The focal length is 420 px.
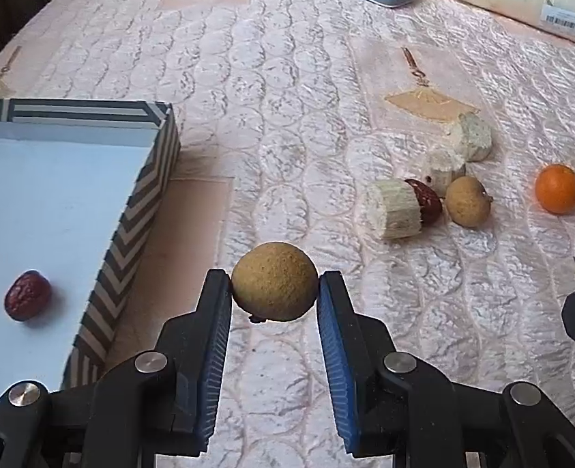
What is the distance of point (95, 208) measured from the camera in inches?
8.88

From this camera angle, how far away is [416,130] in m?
0.276

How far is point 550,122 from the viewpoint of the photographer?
289 mm

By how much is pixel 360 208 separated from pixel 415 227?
3.7cm

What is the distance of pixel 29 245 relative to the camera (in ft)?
0.682

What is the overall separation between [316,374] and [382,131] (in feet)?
0.558

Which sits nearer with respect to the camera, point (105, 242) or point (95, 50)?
point (105, 242)

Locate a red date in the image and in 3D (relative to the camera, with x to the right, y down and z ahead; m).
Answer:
(26, 296), at (-0.124, 0.033, 0.172)

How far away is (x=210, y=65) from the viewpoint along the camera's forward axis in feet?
1.024

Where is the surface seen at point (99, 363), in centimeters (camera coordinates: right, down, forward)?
(-8.2, 6.0, 16.7)

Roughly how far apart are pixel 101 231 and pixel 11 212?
0.069 meters

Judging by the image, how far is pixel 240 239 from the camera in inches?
8.61

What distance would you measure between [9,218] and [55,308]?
0.076 metres

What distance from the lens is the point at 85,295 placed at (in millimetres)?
193

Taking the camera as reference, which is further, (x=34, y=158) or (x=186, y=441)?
(x=34, y=158)

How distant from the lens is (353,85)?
30.5 centimetres

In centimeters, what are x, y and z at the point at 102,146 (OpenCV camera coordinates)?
(-12.2, -5.6, 25.4)

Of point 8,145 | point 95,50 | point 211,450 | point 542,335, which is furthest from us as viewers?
point 95,50

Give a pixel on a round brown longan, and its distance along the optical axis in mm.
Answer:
[275,289], 113 mm

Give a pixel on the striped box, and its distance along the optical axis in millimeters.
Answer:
(134, 210), 191 millimeters
